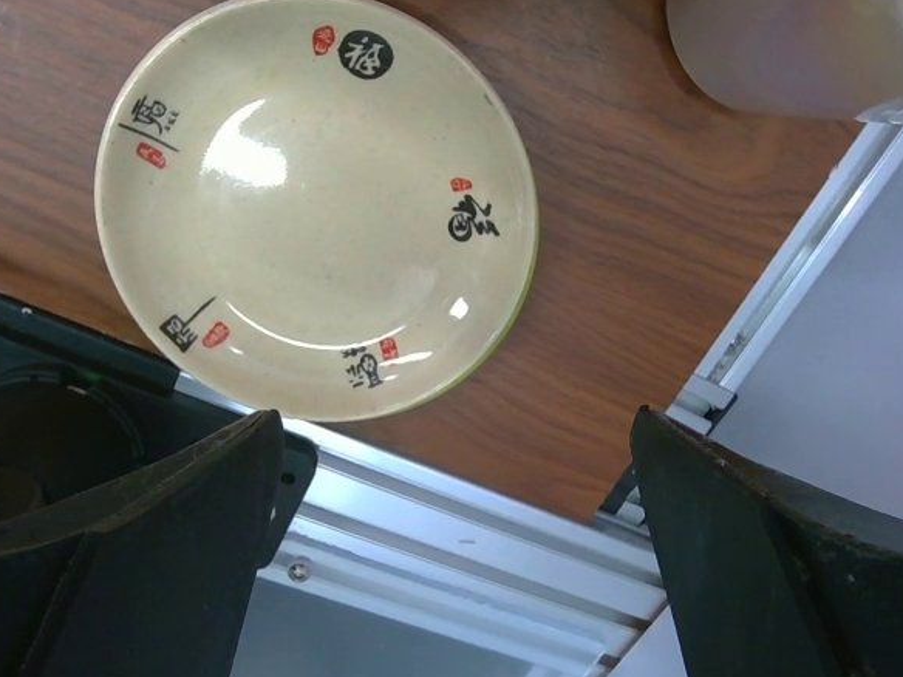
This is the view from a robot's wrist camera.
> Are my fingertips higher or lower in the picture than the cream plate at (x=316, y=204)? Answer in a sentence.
The fingertips are lower in the picture.
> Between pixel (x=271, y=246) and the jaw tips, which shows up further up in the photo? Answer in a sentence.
In the photo, pixel (x=271, y=246) appears further up.
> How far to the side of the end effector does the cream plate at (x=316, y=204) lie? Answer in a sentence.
Relative to the jaws, the side-to-side position of the cream plate at (x=316, y=204) is 0.052 m to the left.
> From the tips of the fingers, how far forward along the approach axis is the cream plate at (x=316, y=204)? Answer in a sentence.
In the gripper's forward direction, the gap from the tips to the cream plate at (x=316, y=204) measures 0.102 m.
